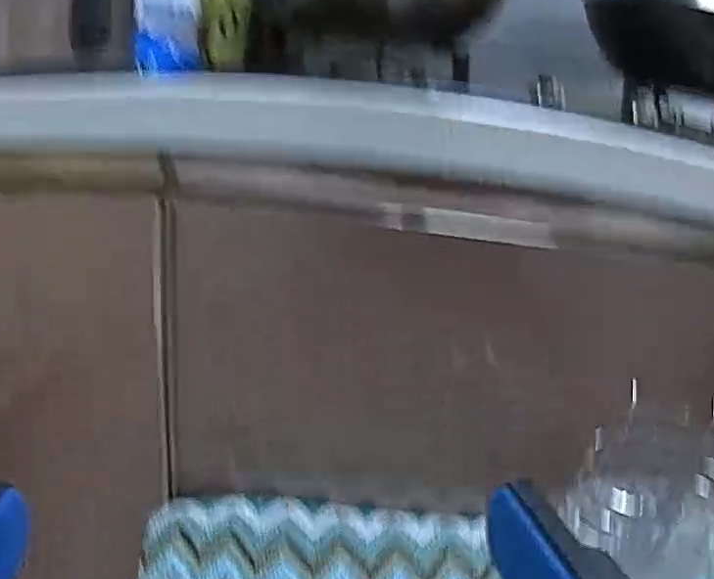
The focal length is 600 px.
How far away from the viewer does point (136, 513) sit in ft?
1.714

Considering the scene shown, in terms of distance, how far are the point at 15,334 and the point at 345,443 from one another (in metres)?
0.300

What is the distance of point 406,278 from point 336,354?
0.081 meters

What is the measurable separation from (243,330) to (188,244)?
78mm

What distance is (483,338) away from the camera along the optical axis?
45.1 cm

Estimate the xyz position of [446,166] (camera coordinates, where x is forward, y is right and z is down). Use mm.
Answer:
(402, 62, -83)

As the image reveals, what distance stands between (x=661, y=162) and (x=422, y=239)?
19.0cm

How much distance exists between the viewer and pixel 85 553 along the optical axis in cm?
54.8

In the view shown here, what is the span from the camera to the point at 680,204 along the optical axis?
0.405m

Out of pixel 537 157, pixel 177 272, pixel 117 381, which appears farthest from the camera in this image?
pixel 117 381

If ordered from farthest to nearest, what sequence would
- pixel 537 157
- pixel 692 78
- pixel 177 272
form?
pixel 692 78
pixel 177 272
pixel 537 157

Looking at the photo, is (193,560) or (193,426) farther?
(193,426)

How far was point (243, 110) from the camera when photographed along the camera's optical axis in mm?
389

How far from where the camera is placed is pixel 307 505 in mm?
504

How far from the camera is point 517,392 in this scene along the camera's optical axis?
467 millimetres

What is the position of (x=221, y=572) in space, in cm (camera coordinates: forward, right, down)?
(41.0, -9.7, 21.4)

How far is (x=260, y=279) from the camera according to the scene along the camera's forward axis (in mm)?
437

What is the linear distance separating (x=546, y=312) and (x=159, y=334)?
0.986ft

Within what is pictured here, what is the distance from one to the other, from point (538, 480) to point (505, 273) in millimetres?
198

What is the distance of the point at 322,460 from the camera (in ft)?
1.619

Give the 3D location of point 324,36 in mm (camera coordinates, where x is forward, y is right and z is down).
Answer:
(634, -29, -284)

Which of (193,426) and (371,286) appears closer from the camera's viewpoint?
(371,286)
